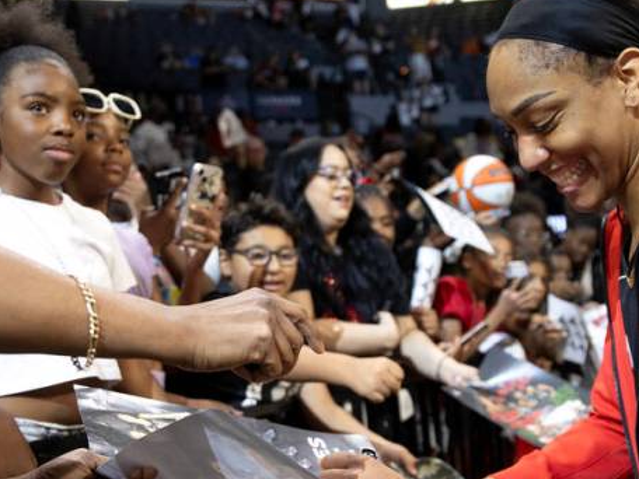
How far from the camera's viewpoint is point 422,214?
6.16 metres

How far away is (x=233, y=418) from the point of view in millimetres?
1246

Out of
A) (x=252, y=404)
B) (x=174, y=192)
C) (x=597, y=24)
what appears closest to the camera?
(x=597, y=24)

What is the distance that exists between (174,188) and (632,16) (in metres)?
2.69

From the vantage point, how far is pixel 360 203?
4757 millimetres

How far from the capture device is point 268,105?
63.1 feet

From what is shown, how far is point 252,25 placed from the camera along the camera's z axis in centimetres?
2153

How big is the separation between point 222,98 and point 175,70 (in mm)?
1021

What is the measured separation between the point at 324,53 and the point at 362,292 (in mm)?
17941

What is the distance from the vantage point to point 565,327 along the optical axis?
243 inches

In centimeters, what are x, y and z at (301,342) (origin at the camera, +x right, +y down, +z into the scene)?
(-2, 14, 143)

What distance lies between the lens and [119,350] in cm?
122

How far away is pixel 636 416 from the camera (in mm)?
1625

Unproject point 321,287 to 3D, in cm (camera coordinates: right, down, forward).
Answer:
(1, 20, 424)

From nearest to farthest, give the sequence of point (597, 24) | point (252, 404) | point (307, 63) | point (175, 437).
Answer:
1. point (175, 437)
2. point (597, 24)
3. point (252, 404)
4. point (307, 63)

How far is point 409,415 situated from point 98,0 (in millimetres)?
17622

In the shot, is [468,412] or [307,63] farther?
[307,63]

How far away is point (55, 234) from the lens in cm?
285

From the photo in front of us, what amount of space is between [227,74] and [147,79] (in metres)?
1.45

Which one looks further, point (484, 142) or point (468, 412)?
point (484, 142)

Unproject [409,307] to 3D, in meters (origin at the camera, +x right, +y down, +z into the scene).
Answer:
(0.42, 0.32, 4.77)

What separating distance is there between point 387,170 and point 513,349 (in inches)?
76.4

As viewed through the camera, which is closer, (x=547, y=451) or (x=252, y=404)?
(x=547, y=451)
